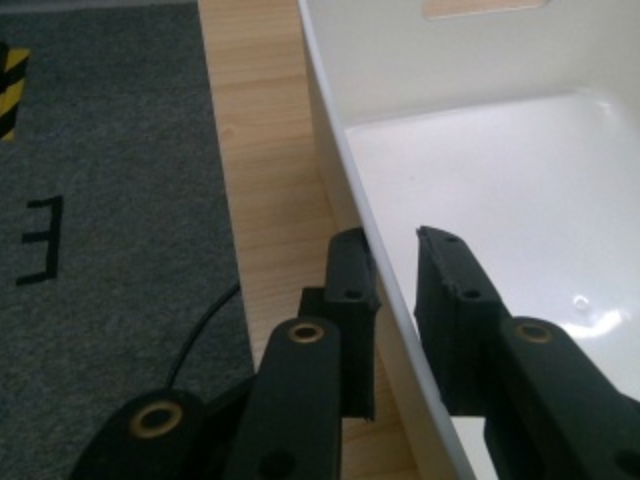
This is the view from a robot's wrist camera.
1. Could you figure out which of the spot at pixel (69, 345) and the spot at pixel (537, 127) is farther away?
The spot at pixel (69, 345) is farther.
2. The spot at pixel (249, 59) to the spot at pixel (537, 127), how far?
Just about 17.4cm.
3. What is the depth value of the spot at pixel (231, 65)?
It's 26.3cm away.
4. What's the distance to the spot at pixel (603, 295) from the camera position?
The camera is 18.8cm from the spot at pixel (603, 295).
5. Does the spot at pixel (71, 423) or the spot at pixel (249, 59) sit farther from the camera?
The spot at pixel (71, 423) is further.
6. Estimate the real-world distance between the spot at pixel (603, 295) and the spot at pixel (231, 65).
Estimated: 23.5cm.
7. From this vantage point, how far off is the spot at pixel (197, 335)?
Close to 80.6cm.
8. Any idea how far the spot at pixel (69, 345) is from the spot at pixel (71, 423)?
Around 13.5cm.
